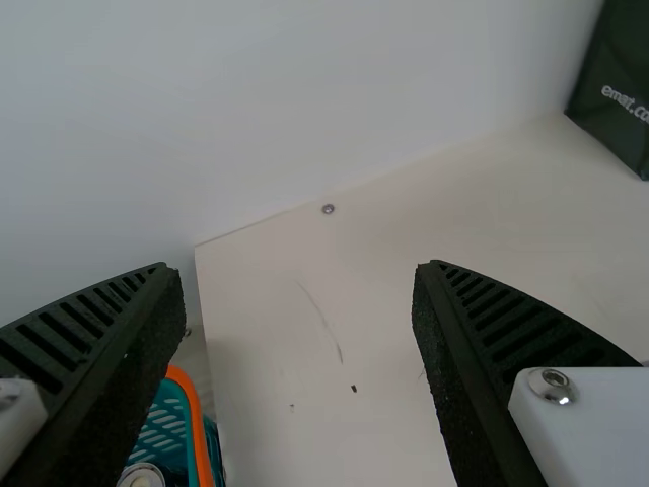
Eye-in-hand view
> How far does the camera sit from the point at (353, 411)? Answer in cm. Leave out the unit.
34.0
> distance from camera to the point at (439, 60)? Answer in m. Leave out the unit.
0.383
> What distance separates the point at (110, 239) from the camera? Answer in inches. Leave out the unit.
16.9
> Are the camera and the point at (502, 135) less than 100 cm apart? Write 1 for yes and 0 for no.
1
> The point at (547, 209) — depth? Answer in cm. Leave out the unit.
40.8
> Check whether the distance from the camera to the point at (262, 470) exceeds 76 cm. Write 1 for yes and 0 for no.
0
